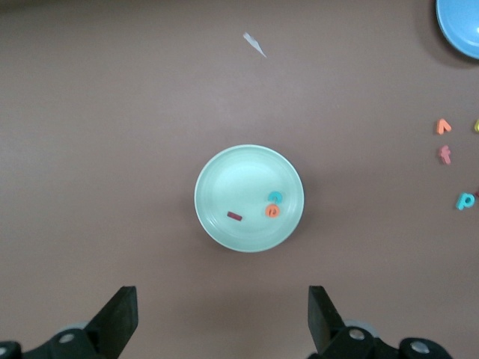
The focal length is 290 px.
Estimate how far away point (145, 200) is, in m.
0.555
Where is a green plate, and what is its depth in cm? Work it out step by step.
Pixel: (247, 179)
Edge pixels: (194, 198), (303, 198)
Apparent size = 303 - 194 = 109 px
Physical size ≈ 19.6 cm
Distance from the camera = focal length * physical size / apparent size = 290 * 19.6 / 109 = 52.1 cm
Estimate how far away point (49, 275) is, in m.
0.583
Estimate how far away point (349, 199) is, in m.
0.545
